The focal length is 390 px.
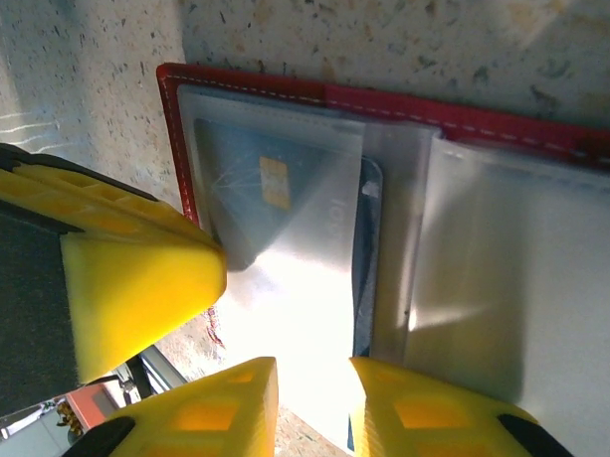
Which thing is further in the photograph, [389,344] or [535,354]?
[389,344]

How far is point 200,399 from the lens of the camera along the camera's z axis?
7.0 centimetres

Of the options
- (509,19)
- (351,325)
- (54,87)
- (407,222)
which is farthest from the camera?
(54,87)

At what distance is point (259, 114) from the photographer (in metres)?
0.089

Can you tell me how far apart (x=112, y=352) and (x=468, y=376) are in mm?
77

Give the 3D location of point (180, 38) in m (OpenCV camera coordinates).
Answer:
(-0.033, -0.051, 0.103)

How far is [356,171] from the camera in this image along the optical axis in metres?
0.076

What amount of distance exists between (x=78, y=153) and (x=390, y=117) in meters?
0.202

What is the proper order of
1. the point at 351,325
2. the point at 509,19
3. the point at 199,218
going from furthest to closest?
the point at 199,218
the point at 351,325
the point at 509,19

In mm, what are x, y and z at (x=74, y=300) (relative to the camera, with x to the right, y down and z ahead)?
(-48, 15, 81)

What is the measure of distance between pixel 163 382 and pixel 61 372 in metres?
0.226

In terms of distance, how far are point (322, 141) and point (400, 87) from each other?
0.066 ft

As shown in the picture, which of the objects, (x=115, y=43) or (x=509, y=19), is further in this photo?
(x=115, y=43)

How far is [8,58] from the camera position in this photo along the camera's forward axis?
0.784ft

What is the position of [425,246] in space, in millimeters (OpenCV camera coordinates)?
(23, 3, 73)

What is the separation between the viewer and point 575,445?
6.5 cm

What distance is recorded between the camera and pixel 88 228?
0.085m

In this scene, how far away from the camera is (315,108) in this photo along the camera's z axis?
0.259 ft

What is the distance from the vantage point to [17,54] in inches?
8.72

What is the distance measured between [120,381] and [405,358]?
402 mm

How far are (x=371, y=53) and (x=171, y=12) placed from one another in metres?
0.064

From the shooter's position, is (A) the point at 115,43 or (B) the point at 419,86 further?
(A) the point at 115,43

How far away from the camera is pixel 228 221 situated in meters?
0.118
